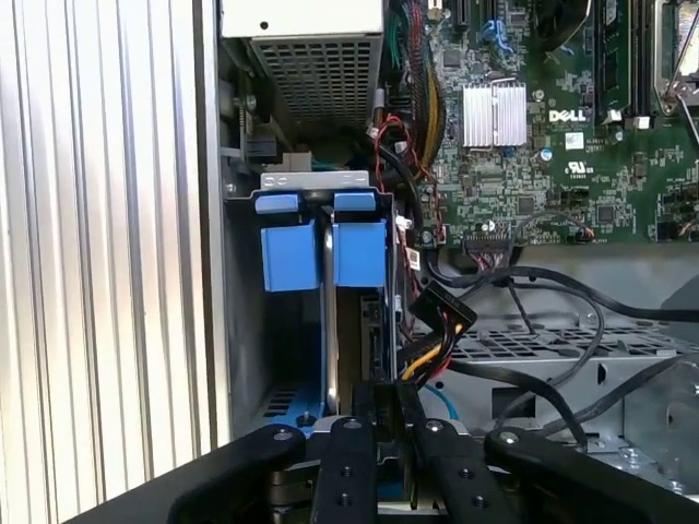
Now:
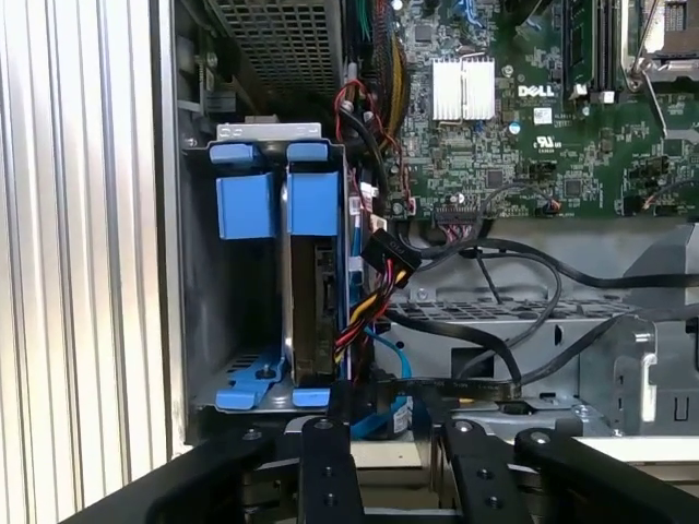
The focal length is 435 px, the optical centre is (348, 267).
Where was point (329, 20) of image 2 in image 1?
[373, 56]
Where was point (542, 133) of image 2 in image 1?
[573, 159]
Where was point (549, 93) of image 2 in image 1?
[581, 117]
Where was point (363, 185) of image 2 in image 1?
[397, 218]
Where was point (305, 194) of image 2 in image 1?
[352, 245]
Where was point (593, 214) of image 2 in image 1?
[626, 240]
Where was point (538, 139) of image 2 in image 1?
[570, 164]
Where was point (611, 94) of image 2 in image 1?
[646, 119]
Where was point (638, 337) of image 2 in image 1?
[697, 389]
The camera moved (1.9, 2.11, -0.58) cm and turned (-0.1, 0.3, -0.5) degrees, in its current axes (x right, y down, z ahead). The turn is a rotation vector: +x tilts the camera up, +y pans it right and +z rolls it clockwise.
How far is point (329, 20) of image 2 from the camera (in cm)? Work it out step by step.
Same point in image 1: (373, 56)
Lens distortion: small
With the camera's turn undone = (373, 56) rotated by (0.1, -0.3, 0.5) degrees = (373, 55)
Shift in x = 373 - 329 = 44 px
Pixels from centre = 373 - 348 = 25 px
Depth = (focal length * move right - pixels from centre * move ahead) / shift = (435 * 1.9 - 25 * (-0.58)) / 44 = (826.5 - (-14.5)) / 44 = 841 / 44 = 19.1 cm
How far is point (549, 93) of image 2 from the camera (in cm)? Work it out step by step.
Same point in image 1: (581, 117)
Lens distortion: small
With the camera's turn undone = (581, 117) rotated by (0.1, -0.3, 0.5) degrees = (580, 119)
Shift in x = 580 - 549 = 31 px
Pixels from centre = 580 - 348 = 232 px
Depth = (focal length * move right - pixels from centre * move ahead) / shift = (435 * 1.9 - 232 * (-0.58)) / 31 = (826.5 - (-134.56)) / 31 = 961.06 / 31 = 31.0 cm
